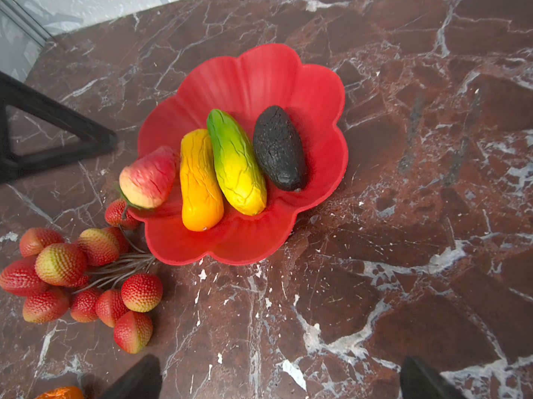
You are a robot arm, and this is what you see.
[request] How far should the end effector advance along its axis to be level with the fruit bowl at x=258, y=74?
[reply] 11.4 inches
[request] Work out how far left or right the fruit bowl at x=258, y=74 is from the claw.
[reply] left by 0.8 inches
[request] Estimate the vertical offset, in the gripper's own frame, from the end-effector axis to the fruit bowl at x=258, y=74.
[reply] up by 3.9 inches
